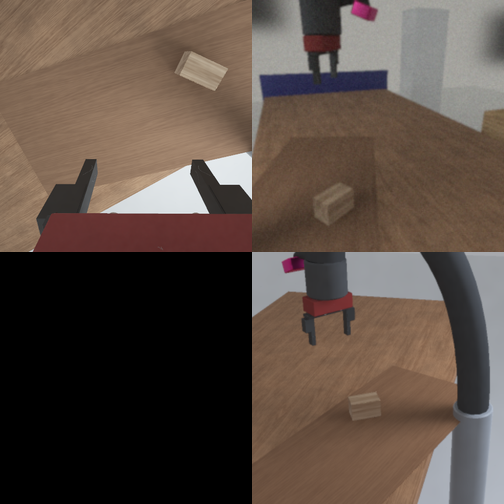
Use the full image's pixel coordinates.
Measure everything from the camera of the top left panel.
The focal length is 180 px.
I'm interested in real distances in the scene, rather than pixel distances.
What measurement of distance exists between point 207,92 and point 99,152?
0.835 feet

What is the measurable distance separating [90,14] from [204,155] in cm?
35.7

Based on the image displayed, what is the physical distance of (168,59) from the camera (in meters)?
0.331

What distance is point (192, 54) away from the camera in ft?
0.939

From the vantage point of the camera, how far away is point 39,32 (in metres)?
0.329

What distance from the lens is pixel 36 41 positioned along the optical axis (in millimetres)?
335

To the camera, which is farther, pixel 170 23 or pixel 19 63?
pixel 19 63

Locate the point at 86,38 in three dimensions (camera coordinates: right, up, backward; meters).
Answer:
(-0.069, 0.156, -0.328)

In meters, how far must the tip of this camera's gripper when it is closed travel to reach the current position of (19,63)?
0.338

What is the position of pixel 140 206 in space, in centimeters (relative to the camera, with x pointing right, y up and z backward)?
(11.6, -64.9, -145.9)

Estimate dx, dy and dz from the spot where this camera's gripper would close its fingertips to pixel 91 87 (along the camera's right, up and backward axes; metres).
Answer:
(-0.081, 0.105, -0.221)

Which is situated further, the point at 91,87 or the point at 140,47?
the point at 91,87

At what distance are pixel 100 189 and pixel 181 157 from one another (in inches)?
8.21

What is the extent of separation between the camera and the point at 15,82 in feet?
1.189

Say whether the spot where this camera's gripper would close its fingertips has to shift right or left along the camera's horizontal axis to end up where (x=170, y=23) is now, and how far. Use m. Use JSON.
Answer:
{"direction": "right", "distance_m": 0.064}

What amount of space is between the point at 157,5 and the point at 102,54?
0.405 feet

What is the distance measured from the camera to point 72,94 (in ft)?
1.197

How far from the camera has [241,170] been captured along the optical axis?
1288mm

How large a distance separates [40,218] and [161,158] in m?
0.344

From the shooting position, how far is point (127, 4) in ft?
1.001

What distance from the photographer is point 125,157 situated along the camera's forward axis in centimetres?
41.1

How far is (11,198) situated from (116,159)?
0.988ft

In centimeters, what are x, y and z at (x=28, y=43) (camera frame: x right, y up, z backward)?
(-17.6, 15.0, -33.7)
